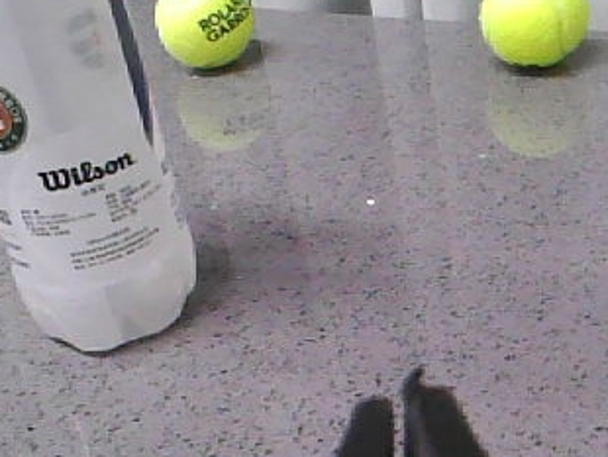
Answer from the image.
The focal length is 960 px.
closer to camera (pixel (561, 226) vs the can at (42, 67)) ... the can at (42, 67)
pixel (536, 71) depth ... 61.5 centimetres
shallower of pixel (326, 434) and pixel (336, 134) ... pixel (326, 434)
